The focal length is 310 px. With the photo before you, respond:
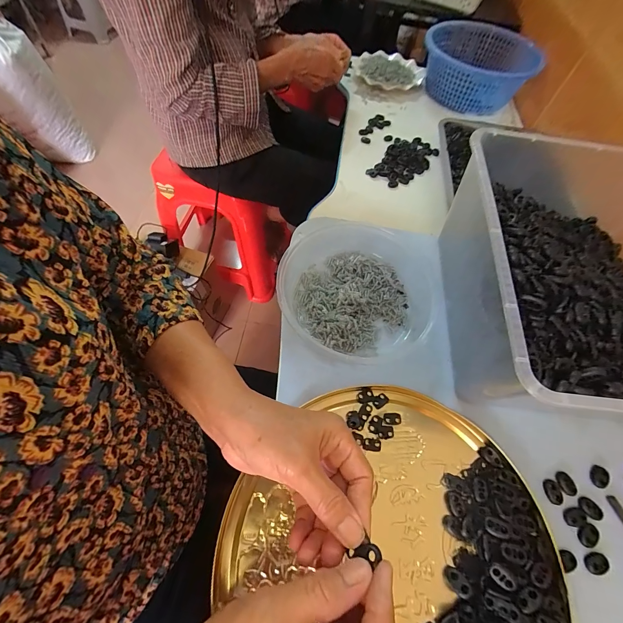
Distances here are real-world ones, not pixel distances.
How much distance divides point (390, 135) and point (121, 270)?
2.106ft

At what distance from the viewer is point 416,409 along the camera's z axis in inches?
13.31

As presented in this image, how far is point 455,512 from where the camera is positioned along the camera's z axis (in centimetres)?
29.2

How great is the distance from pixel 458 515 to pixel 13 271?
39.2cm

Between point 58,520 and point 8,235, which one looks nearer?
point 8,235

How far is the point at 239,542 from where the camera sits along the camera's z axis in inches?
10.81

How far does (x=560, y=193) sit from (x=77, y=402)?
1.949 ft

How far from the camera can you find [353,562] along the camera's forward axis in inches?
7.60

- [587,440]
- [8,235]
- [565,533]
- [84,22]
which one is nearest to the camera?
[8,235]

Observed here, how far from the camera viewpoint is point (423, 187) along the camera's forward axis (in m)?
0.61

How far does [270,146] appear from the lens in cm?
73.9

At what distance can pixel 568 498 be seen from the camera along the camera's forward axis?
30.8cm

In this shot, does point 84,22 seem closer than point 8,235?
No

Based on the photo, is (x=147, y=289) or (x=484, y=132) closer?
(x=147, y=289)

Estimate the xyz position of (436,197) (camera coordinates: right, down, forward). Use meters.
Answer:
(0.238, -0.216, 0.581)

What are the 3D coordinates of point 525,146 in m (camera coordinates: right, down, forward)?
(0.242, -0.186, 0.346)

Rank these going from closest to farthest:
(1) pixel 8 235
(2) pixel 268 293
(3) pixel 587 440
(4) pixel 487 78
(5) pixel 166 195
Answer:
(1) pixel 8 235, (3) pixel 587 440, (4) pixel 487 78, (5) pixel 166 195, (2) pixel 268 293

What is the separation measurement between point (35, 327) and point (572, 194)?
60.1 centimetres

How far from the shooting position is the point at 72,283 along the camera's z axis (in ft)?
0.67

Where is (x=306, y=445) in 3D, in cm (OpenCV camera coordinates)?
(-0.4, 9.5, 21.6)

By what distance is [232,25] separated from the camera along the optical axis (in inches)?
24.33

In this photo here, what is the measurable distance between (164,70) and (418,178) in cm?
51.3

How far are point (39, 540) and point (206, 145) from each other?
724 mm
